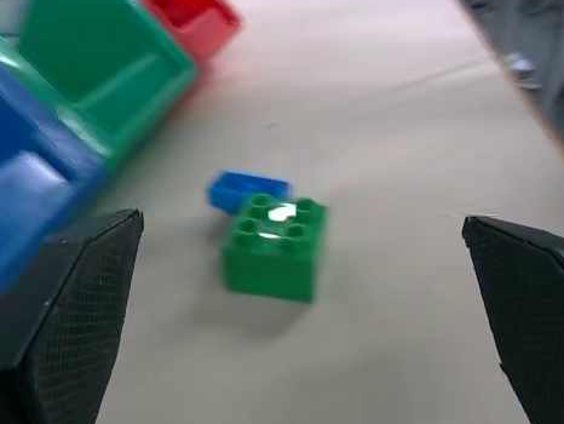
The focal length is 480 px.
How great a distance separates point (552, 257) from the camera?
2.95 inches

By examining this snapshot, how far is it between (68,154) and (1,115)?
29 millimetres

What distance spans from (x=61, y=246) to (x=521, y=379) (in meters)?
0.079

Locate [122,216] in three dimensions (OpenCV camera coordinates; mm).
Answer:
(-31, 1, 92)

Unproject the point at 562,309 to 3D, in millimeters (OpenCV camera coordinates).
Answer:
(41, 14, 71)

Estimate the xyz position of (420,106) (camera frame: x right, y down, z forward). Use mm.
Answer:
(89, -69, 307)

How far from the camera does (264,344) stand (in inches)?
6.11

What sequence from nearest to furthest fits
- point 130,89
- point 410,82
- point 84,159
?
point 84,159, point 130,89, point 410,82

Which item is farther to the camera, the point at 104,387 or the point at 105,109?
the point at 105,109

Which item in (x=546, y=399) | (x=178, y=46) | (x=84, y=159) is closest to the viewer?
(x=546, y=399)

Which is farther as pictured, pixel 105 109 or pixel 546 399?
pixel 105 109

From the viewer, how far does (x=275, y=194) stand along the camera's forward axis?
0.201m

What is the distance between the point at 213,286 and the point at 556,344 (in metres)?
0.125

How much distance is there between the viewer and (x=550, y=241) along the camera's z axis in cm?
8.0

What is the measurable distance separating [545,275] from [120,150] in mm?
172

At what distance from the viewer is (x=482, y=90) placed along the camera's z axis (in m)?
0.325

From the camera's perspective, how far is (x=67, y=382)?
0.213ft

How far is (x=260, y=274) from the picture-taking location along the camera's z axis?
0.549 feet

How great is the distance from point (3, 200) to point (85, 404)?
0.342ft

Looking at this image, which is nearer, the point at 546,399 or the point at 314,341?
the point at 546,399

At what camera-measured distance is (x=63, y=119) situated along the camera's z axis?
7.17 inches

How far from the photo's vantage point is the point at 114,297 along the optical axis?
0.275ft

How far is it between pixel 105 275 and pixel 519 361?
72mm
